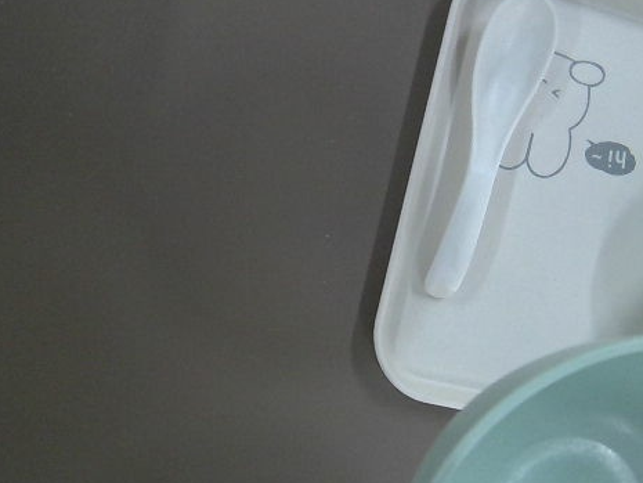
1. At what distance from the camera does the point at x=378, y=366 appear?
12.6 inches
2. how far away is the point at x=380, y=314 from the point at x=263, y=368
2.5 inches
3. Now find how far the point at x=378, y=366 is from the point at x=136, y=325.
4.7 inches
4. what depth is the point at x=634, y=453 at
7.5 inches
